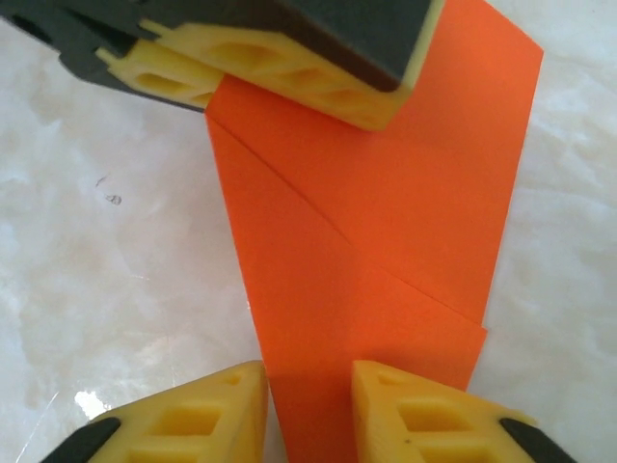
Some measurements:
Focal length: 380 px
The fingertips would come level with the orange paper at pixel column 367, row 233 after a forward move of 2.2 cm.
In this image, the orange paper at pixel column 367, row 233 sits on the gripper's right.
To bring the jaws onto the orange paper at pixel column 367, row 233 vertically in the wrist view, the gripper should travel 2.9 cm up.
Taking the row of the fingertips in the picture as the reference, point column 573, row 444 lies below it.
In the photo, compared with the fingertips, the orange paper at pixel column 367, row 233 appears higher.
